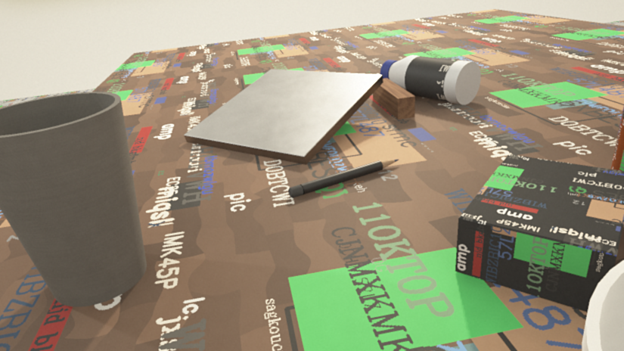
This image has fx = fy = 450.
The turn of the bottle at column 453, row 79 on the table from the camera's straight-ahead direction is 36°.
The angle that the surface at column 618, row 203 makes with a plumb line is 90°.
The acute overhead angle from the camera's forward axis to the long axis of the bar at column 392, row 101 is 8°.
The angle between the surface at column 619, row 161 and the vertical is 1°.
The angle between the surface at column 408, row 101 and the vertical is 1°.
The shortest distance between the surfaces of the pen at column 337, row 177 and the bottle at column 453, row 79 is 6 in.
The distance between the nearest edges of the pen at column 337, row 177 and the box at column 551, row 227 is 4 in.
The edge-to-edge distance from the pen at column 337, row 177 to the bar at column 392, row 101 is 5 in.
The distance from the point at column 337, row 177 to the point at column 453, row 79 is 9 in.
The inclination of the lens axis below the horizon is 25°.
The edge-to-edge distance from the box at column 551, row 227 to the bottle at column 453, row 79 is 8 in.
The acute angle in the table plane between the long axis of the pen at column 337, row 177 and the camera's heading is 65°.
